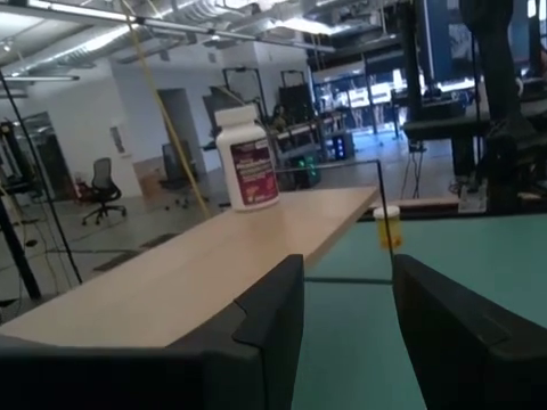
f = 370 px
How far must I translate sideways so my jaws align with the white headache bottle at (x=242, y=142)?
Left: 10.3 centimetres

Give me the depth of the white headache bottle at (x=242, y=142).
45.8 centimetres

